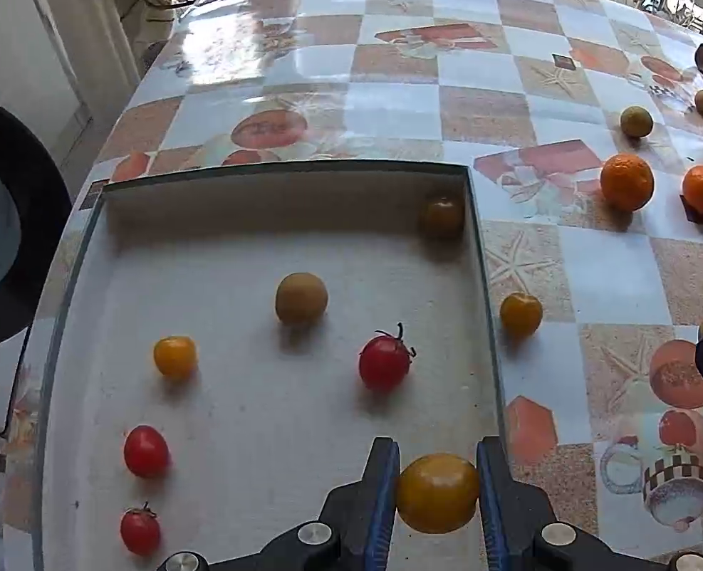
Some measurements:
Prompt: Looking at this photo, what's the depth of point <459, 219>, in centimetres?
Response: Maybe 21.8cm.

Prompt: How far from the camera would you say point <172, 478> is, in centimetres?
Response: 17.7cm or so.

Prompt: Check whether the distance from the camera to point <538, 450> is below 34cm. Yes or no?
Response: yes

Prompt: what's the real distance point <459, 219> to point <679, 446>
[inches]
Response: I get 6.6in.

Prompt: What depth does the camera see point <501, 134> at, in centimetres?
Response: Point <501, 134> sits about 27.5cm away.

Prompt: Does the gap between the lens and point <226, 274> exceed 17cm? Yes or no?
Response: yes

